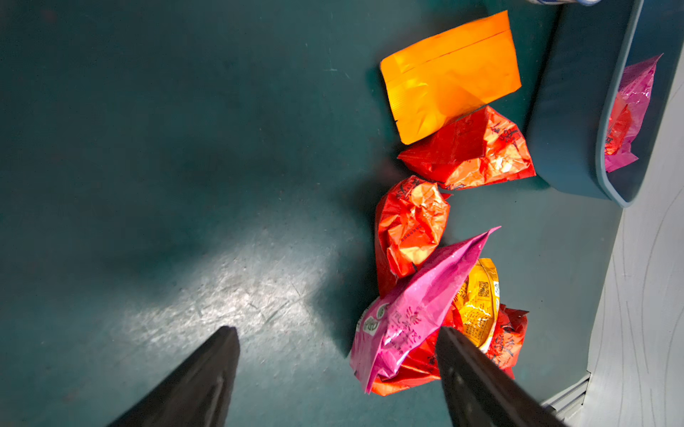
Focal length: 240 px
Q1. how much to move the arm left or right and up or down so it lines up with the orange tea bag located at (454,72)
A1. Right: 7.9 cm and up: 9.3 cm

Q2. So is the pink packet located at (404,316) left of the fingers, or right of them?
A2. Right

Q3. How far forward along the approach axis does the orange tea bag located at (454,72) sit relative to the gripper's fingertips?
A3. 12.5 cm

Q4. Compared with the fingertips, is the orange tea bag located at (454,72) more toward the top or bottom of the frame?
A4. Top

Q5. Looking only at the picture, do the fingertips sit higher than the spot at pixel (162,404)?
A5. Yes

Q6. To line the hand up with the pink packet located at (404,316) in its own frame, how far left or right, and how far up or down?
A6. Right: 4.0 cm and down: 3.5 cm

